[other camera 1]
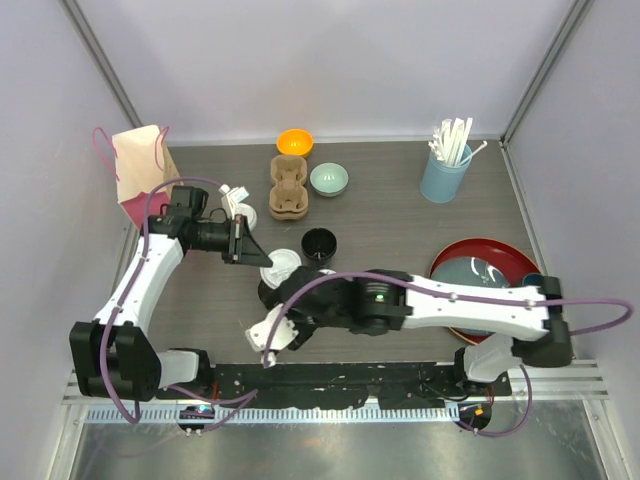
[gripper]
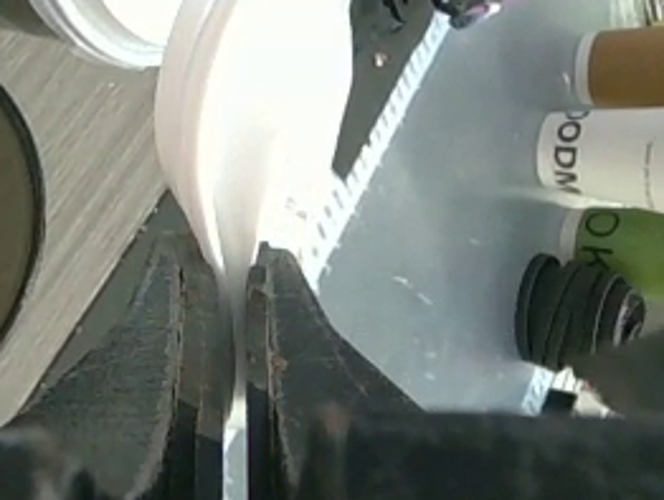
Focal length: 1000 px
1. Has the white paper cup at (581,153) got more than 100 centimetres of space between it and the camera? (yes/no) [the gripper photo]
No.
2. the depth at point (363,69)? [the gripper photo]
55.3 centimetres.
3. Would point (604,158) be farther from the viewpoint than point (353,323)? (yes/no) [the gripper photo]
Yes.
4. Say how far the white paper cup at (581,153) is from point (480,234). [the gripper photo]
12.1 centimetres.
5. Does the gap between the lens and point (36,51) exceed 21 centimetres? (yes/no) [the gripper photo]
Yes.
